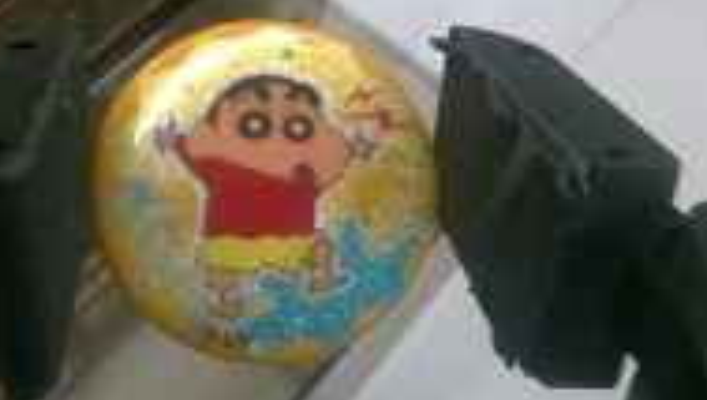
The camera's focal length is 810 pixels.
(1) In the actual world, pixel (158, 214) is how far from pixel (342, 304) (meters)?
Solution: 0.023
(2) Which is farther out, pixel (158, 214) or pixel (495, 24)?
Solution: pixel (495, 24)
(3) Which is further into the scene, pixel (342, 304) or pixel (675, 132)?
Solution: pixel (675, 132)
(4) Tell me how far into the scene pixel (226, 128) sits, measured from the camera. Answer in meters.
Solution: 0.092
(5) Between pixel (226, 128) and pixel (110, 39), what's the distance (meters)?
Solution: 0.064
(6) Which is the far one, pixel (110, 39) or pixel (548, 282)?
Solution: pixel (110, 39)
